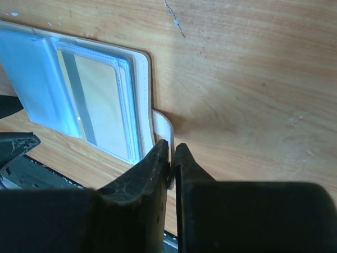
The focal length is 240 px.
How far ahead of your fingertips is the credit card near [100, 104], counting only the way the gripper faces? I need it in millimetres. Answer: 38 millimeters
For alignment with the credit card near [100, 104], would you move the gripper left or right? Answer: left
